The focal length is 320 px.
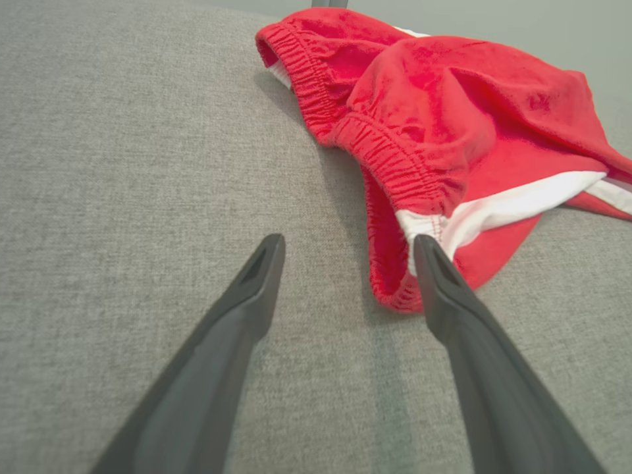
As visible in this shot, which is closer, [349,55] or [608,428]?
[608,428]

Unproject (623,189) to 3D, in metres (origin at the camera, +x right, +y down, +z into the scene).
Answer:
(0.208, -0.032, 0.194)

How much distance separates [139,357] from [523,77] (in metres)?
0.255

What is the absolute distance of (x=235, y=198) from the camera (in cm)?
14.5

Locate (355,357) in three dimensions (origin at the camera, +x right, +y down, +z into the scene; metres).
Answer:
(0.015, 0.044, 0.117)

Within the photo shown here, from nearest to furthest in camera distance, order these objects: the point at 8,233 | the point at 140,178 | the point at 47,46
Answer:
the point at 8,233, the point at 140,178, the point at 47,46

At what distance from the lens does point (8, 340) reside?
0.328ft

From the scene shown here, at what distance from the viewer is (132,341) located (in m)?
0.107

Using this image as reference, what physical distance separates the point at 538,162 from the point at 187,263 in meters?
0.196

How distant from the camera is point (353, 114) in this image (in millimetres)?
140

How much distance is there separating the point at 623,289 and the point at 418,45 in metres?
0.183

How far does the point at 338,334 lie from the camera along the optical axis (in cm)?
12.0

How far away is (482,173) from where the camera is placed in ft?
0.543

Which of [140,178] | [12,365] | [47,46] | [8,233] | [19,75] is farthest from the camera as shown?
[47,46]

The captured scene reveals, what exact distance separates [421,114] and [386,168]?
47 millimetres

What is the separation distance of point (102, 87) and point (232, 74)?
0.238 ft

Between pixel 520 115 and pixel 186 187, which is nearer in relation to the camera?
pixel 186 187

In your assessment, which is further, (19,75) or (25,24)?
(25,24)

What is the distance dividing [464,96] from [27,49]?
9.71 inches

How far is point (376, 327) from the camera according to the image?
0.124 meters

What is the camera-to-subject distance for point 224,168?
15.4cm

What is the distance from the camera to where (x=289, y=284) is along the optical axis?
0.127m

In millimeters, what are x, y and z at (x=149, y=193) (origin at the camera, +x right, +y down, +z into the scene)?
(-69, -18, 138)
